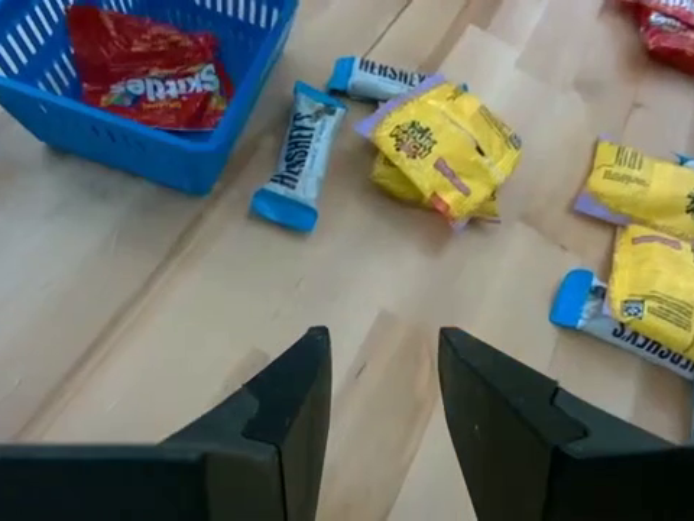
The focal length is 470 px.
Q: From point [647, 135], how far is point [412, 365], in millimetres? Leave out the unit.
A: 249
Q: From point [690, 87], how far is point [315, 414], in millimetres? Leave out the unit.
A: 424
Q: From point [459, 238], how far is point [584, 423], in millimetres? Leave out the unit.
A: 200
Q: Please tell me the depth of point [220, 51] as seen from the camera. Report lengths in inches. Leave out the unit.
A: 10.9
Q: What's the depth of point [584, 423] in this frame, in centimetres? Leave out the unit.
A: 6.3
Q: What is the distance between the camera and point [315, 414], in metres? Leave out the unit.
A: 0.080
